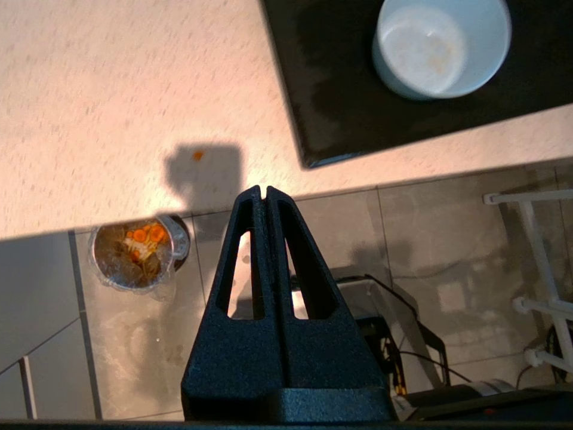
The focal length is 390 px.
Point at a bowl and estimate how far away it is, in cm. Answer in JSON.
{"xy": [443, 37], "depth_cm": 39.7}
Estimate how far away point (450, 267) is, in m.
1.26
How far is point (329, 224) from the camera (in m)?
1.25
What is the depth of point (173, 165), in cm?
39.8
